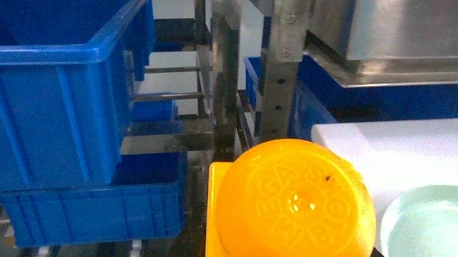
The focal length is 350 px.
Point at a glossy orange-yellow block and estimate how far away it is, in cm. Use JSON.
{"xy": [291, 221], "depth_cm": 6.3}
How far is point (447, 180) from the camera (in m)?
0.388
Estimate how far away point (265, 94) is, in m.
0.548
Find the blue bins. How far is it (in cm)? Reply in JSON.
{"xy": [34, 88], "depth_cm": 33.1}
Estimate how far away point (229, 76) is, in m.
0.491
